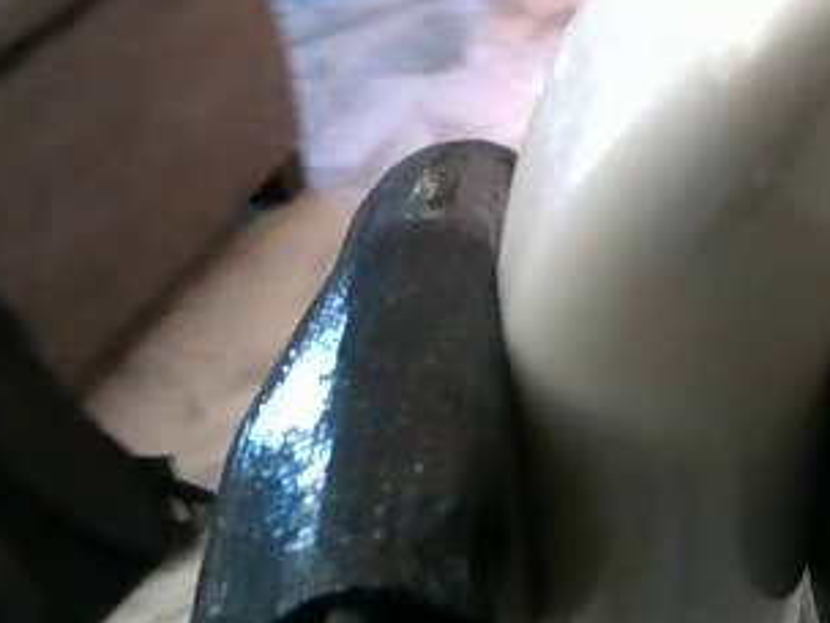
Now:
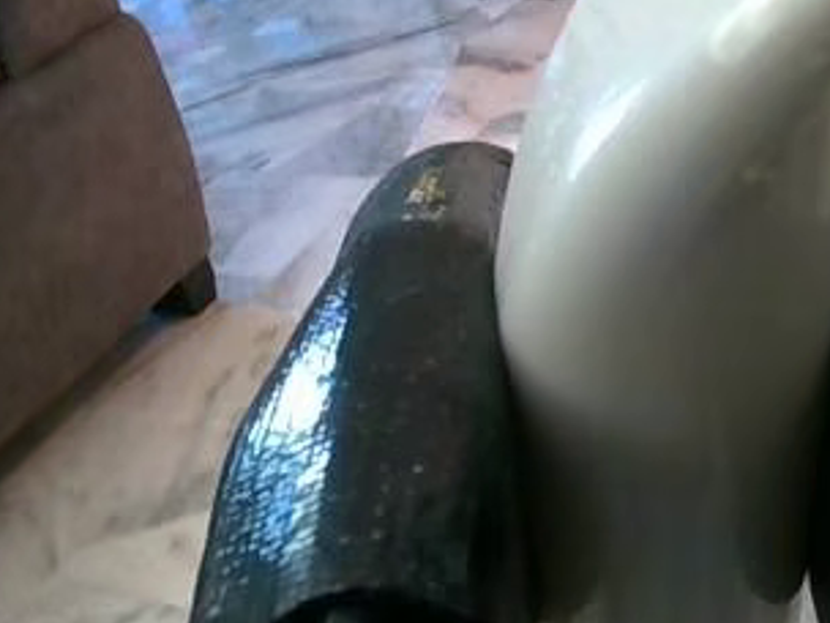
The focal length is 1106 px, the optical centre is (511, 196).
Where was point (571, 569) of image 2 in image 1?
on the gripper
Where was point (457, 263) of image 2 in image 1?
on the gripper
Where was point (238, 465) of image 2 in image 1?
on the gripper
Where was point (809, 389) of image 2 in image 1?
on the gripper
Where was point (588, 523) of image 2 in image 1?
on the gripper
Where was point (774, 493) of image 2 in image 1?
on the gripper
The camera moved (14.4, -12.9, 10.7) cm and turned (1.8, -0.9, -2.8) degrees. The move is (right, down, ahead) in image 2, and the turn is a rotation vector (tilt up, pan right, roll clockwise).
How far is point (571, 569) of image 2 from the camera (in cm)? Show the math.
In image 1: it moves with the camera, so can't triangulate
Depth by eye ≈ 7.3 cm
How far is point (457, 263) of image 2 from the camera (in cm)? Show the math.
In image 1: it moves with the camera, so can't triangulate
Depth by eye ≈ 7.2 cm
